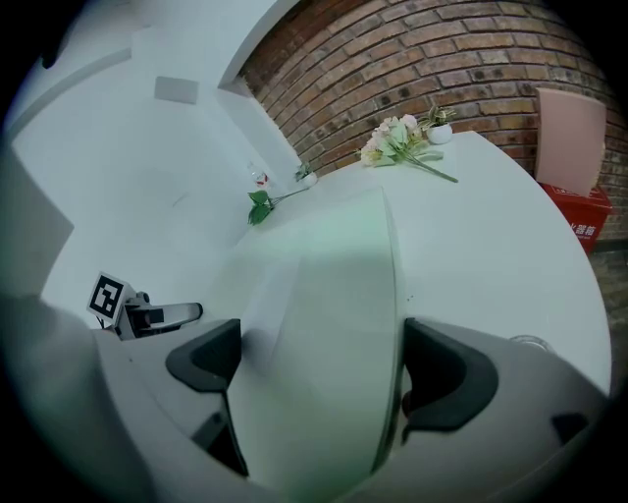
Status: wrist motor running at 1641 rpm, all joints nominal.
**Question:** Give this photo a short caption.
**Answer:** Gripper above a white table with flowers

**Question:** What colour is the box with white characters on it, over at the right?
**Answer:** The box is red.

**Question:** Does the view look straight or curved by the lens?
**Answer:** Curved, like a fisheye view

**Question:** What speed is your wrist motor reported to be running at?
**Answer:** 1641 rpm

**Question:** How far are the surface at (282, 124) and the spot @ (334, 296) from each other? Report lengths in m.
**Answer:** About 0.892 m apart.

